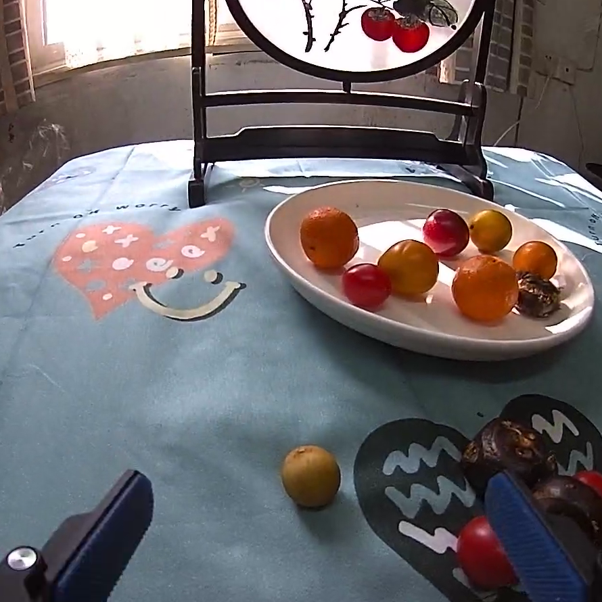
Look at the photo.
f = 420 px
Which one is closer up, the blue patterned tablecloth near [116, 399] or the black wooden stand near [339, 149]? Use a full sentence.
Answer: The blue patterned tablecloth near [116, 399] and the black wooden stand near [339, 149] differ in depth, and the closer of them is the blue patterned tablecloth.
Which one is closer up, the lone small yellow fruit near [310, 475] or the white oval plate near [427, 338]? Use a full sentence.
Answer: The lone small yellow fruit near [310, 475] and the white oval plate near [427, 338] differ in depth, and the closer of them is the lone small yellow fruit.
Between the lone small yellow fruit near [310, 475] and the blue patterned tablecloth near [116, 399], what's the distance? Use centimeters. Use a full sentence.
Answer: The Euclidean distance from the lone small yellow fruit near [310, 475] to the blue patterned tablecloth near [116, 399] measures 11 cm.
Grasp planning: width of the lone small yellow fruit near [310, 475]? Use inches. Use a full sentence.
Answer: The real width of the lone small yellow fruit near [310, 475] is roughly 1 in.
